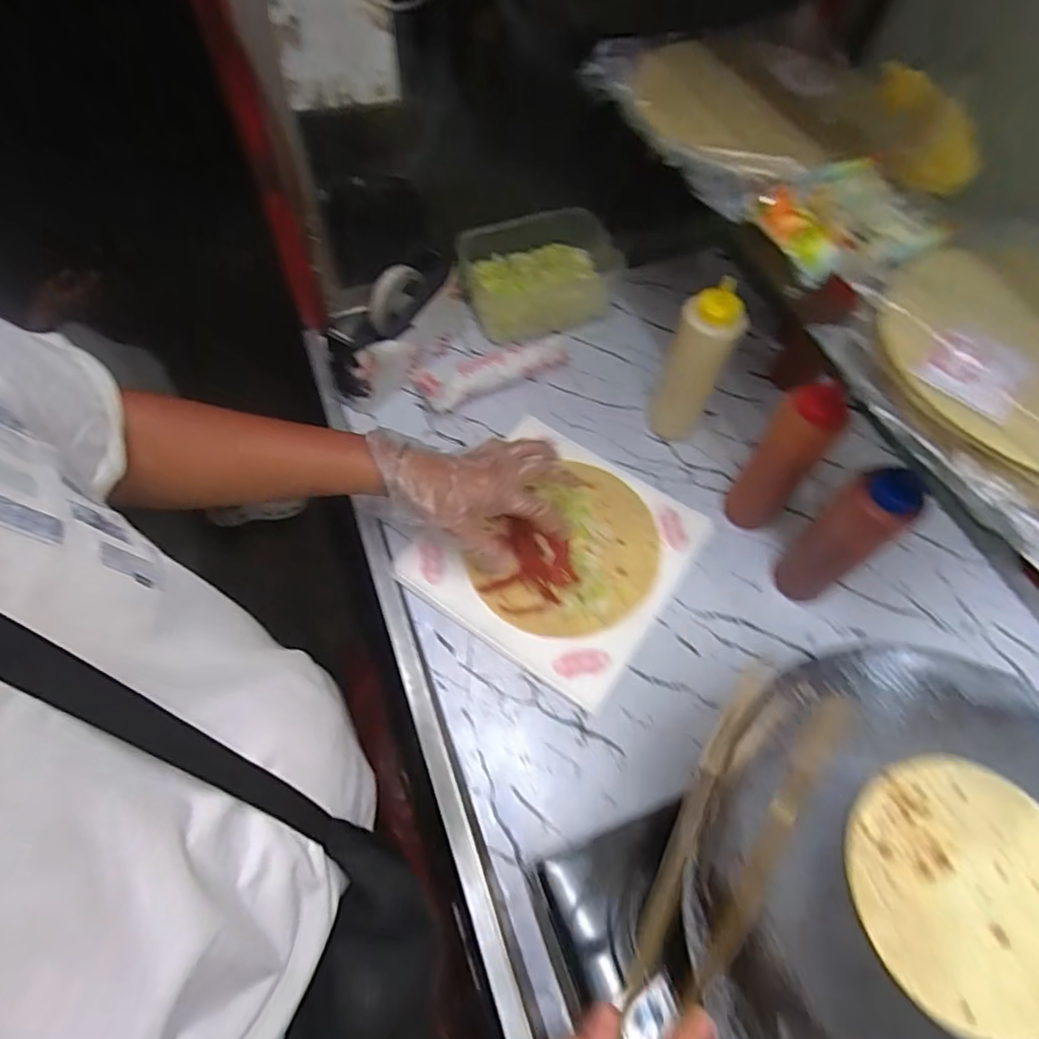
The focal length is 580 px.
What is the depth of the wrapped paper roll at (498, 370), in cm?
72.6
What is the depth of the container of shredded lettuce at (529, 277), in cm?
79.1
